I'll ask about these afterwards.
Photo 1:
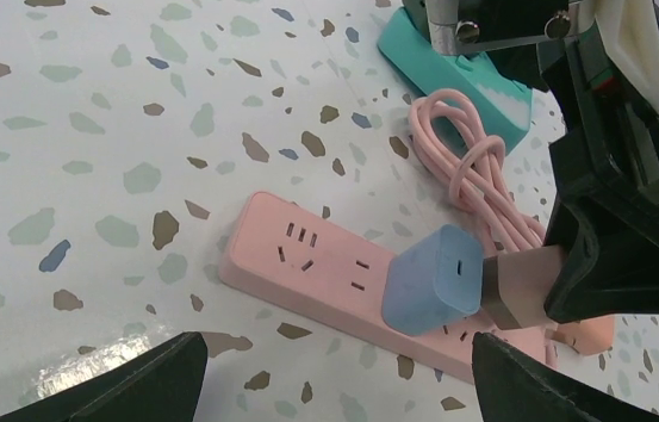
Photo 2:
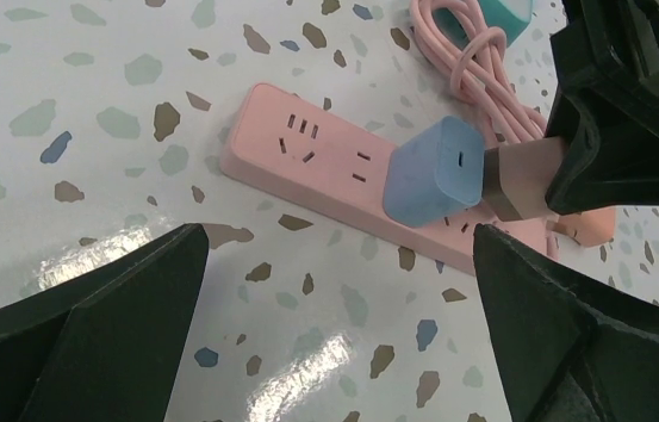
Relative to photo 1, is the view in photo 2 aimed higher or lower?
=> lower
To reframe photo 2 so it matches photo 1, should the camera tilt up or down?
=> up
